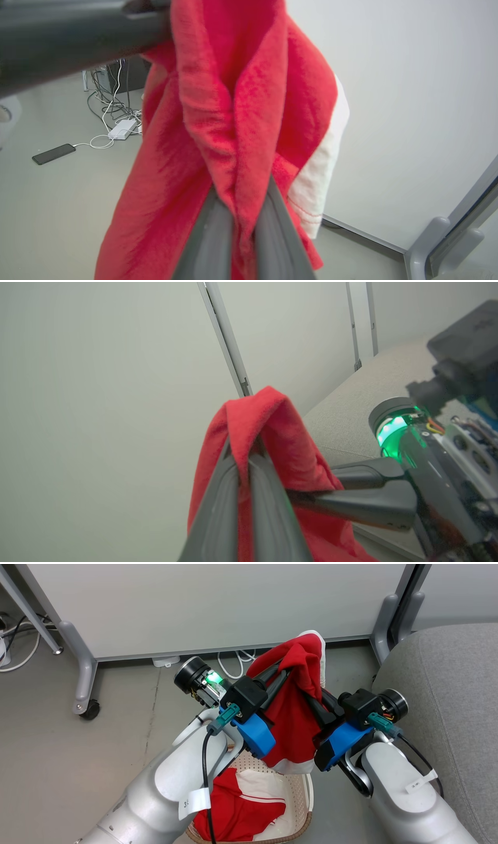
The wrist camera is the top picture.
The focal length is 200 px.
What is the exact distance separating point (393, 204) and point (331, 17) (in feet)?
1.802

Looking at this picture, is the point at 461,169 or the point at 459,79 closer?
the point at 459,79

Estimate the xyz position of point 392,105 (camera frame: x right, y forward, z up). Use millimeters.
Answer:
(356, 481, 84)

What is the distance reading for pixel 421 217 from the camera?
1.794 ft

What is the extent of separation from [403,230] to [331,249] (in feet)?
0.744

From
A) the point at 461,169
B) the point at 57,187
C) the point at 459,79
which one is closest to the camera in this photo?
the point at 459,79

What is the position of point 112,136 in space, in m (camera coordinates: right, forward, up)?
(-0.775, 1.086, 0.021)

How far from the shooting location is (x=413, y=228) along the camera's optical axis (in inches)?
22.41

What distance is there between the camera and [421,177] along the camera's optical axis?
51.0 centimetres

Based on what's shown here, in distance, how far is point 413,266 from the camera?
568 millimetres

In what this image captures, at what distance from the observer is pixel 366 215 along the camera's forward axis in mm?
623

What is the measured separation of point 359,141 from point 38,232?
1.022 m

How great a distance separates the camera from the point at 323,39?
0.497 meters

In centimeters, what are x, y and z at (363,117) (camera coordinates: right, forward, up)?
(30.4, 52.2, 6.2)

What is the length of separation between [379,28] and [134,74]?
1791 millimetres

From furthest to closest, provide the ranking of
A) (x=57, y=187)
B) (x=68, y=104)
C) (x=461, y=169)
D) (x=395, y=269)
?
(x=68, y=104) > (x=57, y=187) > (x=395, y=269) > (x=461, y=169)

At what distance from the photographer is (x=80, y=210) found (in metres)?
0.670

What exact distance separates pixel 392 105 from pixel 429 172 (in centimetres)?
20.1

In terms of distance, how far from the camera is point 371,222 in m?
0.625

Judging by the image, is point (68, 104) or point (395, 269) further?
point (68, 104)

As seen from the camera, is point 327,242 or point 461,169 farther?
point 327,242

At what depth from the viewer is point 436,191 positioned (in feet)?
1.655

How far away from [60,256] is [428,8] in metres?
1.110
